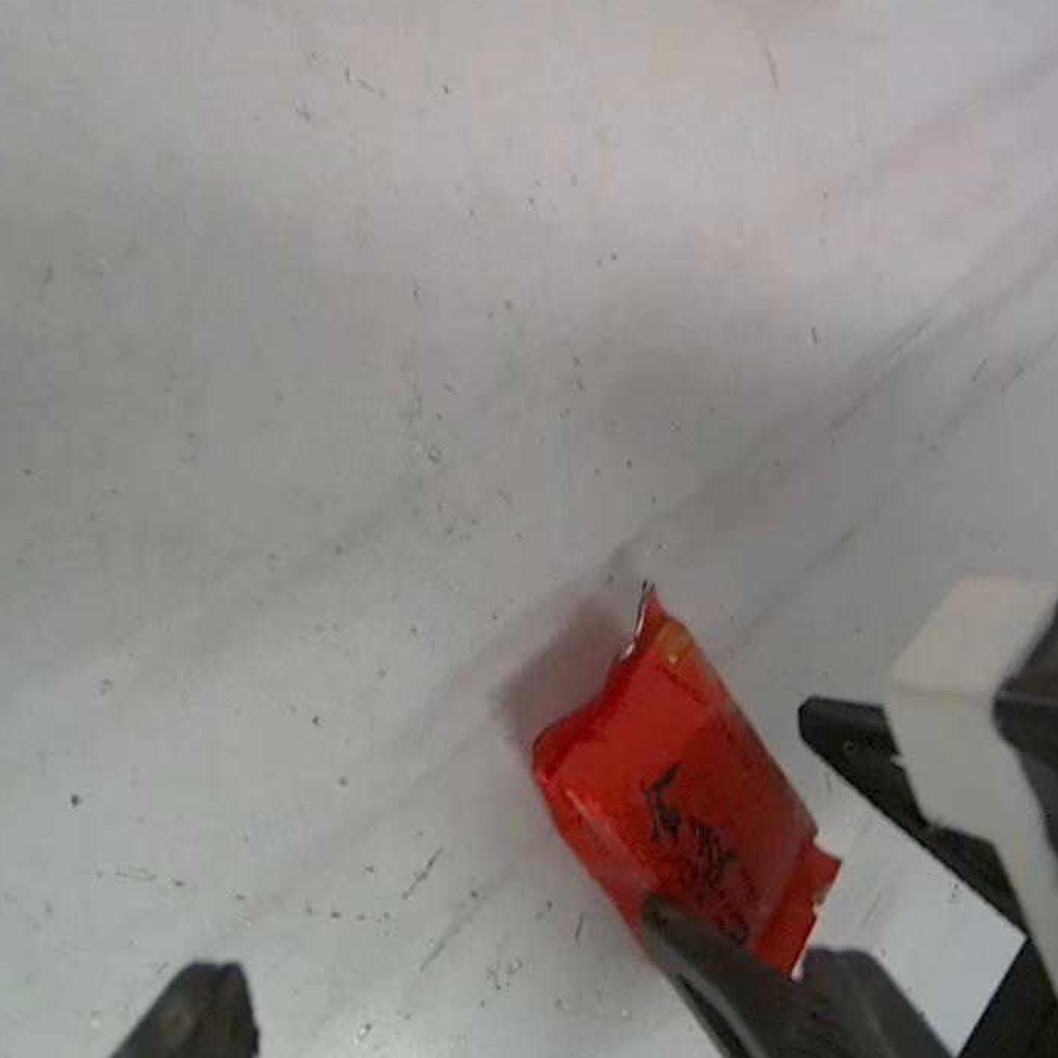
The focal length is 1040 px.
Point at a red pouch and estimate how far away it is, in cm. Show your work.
Pixel: (678, 814)
Edge pixels: (586, 868), (765, 749)
Span in pixels = √((765 - 586)² + (868 - 749)²) = 215 px
Physical span ≈ 5.3 cm
Depth = focal length · physical span / span in pixels = 1040 · 5.3 / 215 = 25.6 cm
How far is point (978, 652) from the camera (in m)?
0.188
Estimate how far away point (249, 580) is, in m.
0.213
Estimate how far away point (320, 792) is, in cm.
21.8
